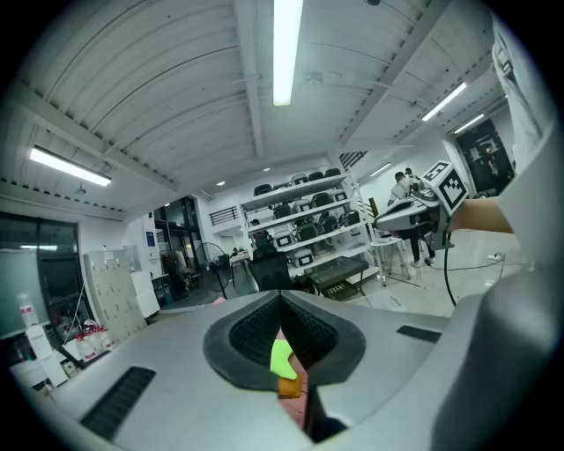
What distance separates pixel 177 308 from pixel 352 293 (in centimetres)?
340.7

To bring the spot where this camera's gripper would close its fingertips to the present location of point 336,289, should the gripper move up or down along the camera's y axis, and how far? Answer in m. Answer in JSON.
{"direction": "down", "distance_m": 0.784}

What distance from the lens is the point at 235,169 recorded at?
240.8cm

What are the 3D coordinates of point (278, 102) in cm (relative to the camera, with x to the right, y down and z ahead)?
(-0.4, -132.7, 111.6)

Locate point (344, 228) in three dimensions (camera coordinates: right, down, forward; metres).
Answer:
(1.021, 0.044, 1.930)

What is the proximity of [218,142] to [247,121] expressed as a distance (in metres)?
0.566

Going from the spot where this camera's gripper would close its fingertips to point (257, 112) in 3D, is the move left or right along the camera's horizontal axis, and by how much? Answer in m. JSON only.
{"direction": "left", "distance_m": 0.256}

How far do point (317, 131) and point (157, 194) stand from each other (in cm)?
355.2

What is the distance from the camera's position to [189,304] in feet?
7.980

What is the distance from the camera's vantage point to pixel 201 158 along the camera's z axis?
6.447ft

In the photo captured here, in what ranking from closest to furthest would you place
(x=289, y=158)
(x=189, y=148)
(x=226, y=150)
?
(x=189, y=148), (x=226, y=150), (x=289, y=158)

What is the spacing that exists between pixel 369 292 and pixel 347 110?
2.978 m

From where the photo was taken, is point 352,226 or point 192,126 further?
point 352,226

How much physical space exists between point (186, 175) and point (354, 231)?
3.338 meters

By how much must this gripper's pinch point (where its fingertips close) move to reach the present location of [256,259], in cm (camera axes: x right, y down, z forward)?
(-29.1, 39.0, 158.4)

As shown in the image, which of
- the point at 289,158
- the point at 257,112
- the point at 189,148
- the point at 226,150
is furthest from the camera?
the point at 289,158

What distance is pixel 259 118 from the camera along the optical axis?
139.8 cm

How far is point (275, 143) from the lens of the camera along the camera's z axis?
7.418 feet

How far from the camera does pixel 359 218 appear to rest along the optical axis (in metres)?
2.031

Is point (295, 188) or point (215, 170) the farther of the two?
point (215, 170)

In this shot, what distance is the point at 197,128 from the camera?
1359 mm

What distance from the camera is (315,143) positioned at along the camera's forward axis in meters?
2.529

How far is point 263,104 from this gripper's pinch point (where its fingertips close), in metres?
2.068

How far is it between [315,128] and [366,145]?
5.650ft

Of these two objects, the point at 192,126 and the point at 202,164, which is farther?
the point at 202,164

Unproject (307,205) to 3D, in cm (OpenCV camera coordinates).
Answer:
(50.1, -34.2, 219.4)

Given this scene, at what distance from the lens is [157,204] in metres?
2.321
